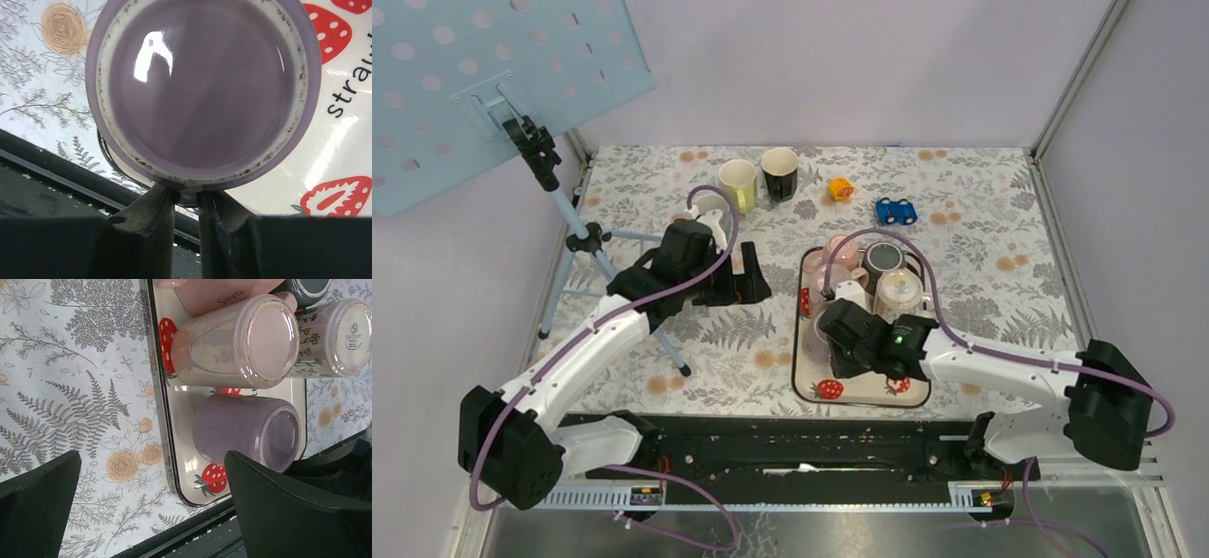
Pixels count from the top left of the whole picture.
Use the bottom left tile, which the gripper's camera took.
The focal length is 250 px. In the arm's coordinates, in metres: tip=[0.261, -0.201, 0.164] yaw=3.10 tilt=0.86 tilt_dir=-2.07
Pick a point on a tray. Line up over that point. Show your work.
Tray: pixel (174, 413)
Going straight down, the gripper lands at: (94, 421)
Offset right in the picture ~ 0.101 m
Offset up in the picture ~ 0.005 m
Picture right, in the arm's axes = (cos(yaw), sin(yaw)) = (cos(3.10), sin(3.10)) = (-0.999, 0.042)
Picture up, in the arm's axes = (-sin(yaw), cos(yaw)) = (-0.042, -0.999)
Move = offset right * picture right + offset up * picture up = 0.101 * (-0.999, 0.042) + 0.005 * (-0.042, -0.999) = (-0.101, -0.001) m
New position = tip + move = (0.261, -0.201) + (-0.101, -0.001) = (0.160, -0.202) m
Length of the move = sqrt((-0.101)**2 + (-0.001)**2) = 0.101 m
Lined up before moving (within 0.02 m)? 0.101 >= 0.02, so no
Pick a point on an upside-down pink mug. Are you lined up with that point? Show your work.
Upside-down pink mug: pixel (235, 340)
Going straight down, the gripper lands at: (94, 421)
Offset right in the picture ~ 0.098 m
Offset up in the picture ~ 0.078 m
Picture right, in the arm's axes = (cos(yaw), sin(yaw)) = (cos(3.10), sin(3.10)) = (-0.999, 0.042)
Picture up, in the arm's axes = (-sin(yaw), cos(yaw)) = (-0.042, -0.999)
Move = offset right * picture right + offset up * picture up = 0.098 * (-0.999, 0.042) + 0.078 * (-0.042, -0.999) = (-0.101, -0.074) m
New position = tip + move = (0.261, -0.201) + (-0.101, -0.074) = (0.160, -0.275) m
Length of the move = sqrt((-0.101)**2 + (-0.074)**2) = 0.125 m
Lined up (within 0.02 m)? 0.125 >= 0.02, so no
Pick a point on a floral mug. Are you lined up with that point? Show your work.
Floral mug: pixel (337, 336)
Going straight down, the gripper lands at: (94, 421)
Offset right in the picture ~ 0.231 m
Offset up in the picture ~ 0.093 m
Picture right, in the arm's axes = (cos(yaw), sin(yaw)) = (cos(3.10), sin(3.10)) = (-0.999, 0.042)
Picture up, in the arm's axes = (-sin(yaw), cos(yaw)) = (-0.042, -0.999)
Move = offset right * picture right + offset up * picture up = 0.231 * (-0.999, 0.042) + 0.093 * (-0.042, -0.999) = (-0.235, -0.083) m
New position = tip + move = (0.261, -0.201) + (-0.235, -0.083) = (0.026, -0.284) m
Length of the move = sqrt((-0.235)**2 + (-0.083)**2) = 0.249 m
Lined up (within 0.02 m)? 0.249 >= 0.02, so no
